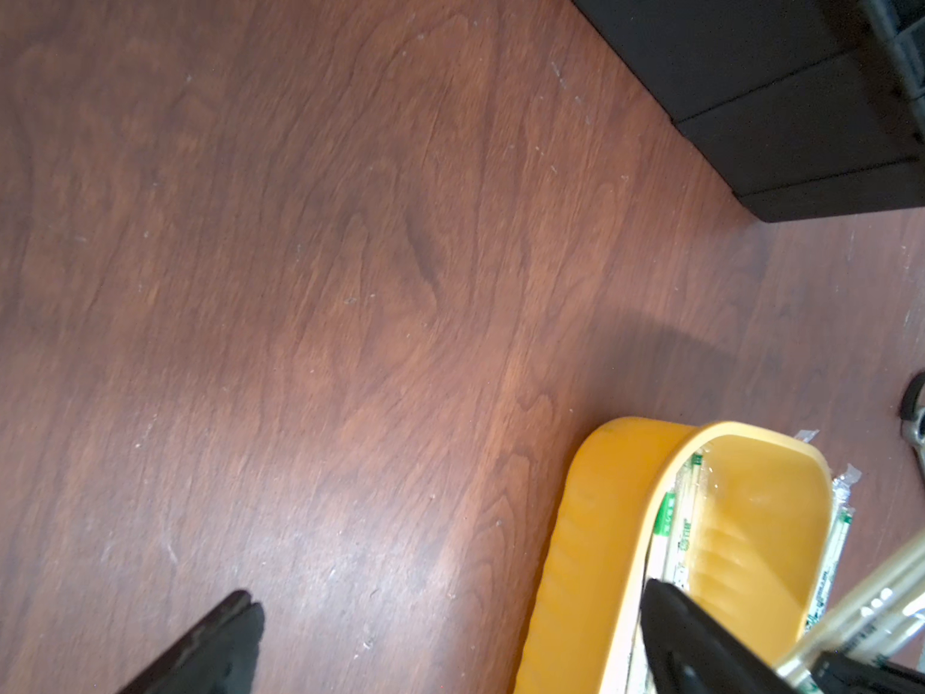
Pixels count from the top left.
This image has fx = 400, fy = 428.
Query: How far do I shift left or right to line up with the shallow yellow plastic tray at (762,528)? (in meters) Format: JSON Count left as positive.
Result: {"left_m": -0.204}
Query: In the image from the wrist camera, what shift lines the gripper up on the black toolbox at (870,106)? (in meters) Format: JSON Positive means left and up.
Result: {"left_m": -0.174, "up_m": 0.103}
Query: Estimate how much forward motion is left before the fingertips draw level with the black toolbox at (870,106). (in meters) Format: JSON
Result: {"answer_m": 0.135}
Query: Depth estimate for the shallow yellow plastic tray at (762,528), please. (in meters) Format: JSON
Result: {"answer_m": 0.270}
